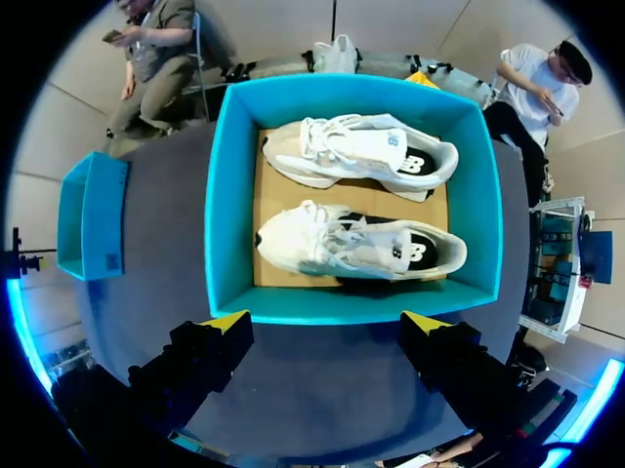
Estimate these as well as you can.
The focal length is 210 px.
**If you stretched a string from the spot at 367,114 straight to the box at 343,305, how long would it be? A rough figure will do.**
Just about 0.29 m.

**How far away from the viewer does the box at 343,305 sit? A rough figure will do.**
It's roughly 0.24 m from the lens.

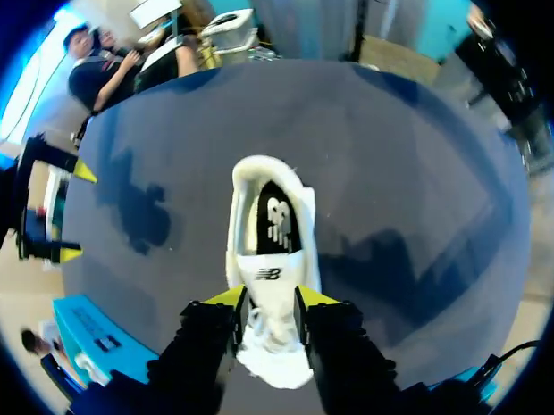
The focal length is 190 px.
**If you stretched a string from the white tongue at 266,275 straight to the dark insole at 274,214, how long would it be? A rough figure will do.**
Just about 0.08 m.

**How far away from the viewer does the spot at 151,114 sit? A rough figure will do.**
It's roughly 0.34 m from the lens.

